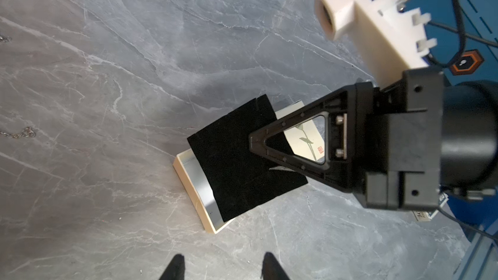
**Left or right of the claw is the open cream box at (190, 174)?**
Left, no doubt.

**how far do I still have to push forward to be even with the open cream box at (190, 174)
Report lengths in centimeters.**
11.2cm in the pointing direction.

